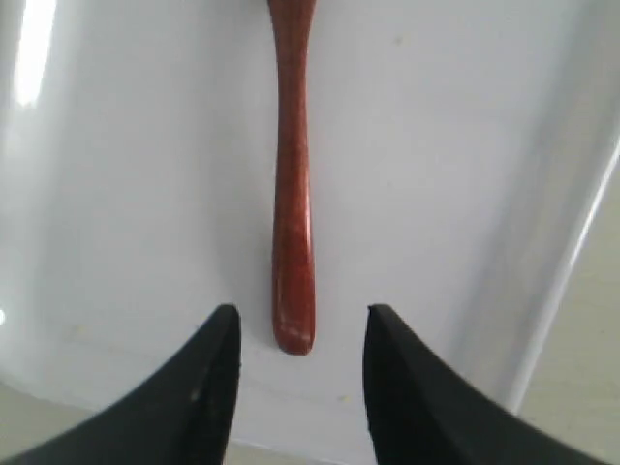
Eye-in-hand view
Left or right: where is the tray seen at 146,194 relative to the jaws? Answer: Easy: left.
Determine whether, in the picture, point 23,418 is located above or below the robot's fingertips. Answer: In the picture, point 23,418 is below the robot's fingertips.
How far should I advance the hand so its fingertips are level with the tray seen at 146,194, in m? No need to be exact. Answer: 0.06 metres along the approach axis.
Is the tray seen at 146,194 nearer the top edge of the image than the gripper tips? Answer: Yes.
